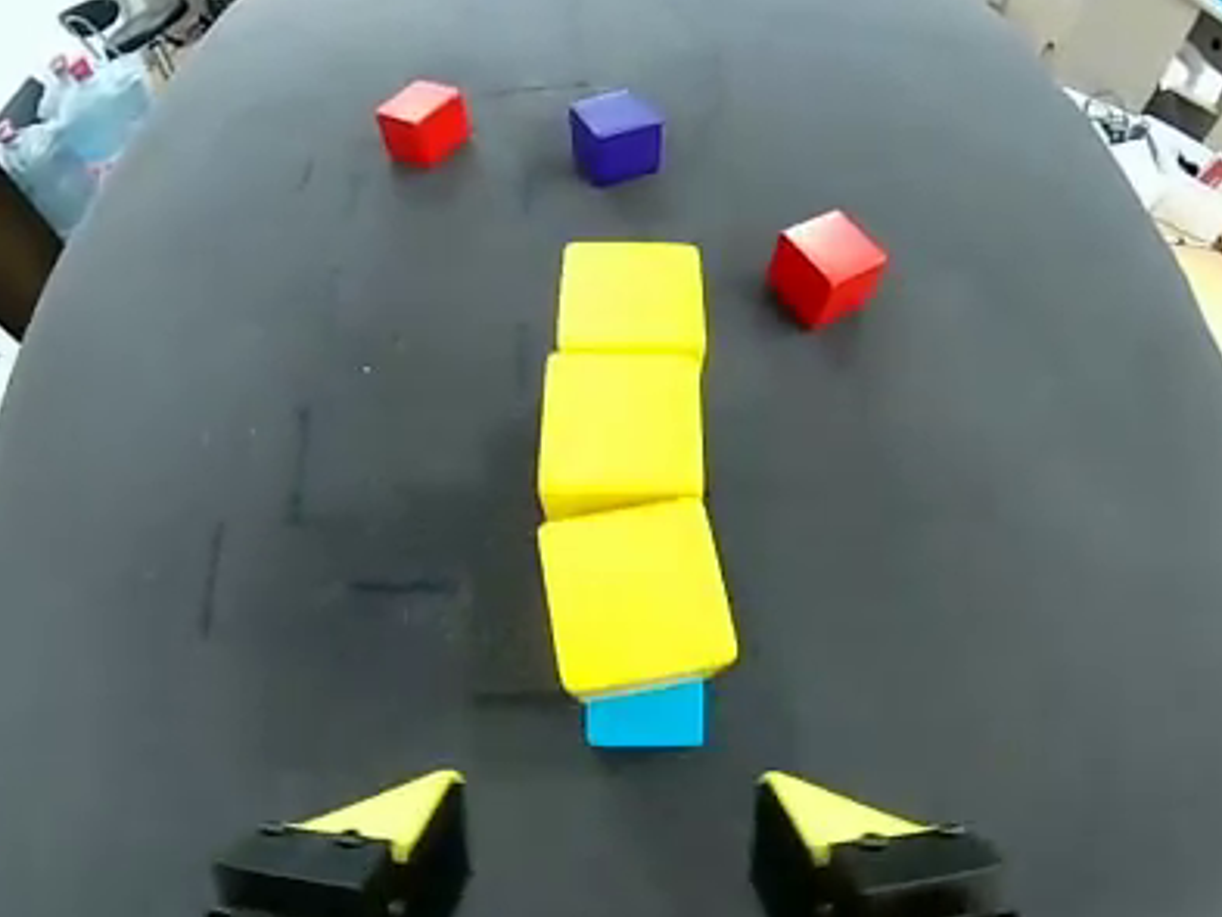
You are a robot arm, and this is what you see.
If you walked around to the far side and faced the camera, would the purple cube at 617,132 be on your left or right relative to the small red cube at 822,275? Right
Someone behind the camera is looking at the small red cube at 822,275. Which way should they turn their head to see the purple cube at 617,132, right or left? Left
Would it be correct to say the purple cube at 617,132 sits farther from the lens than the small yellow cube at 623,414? Yes
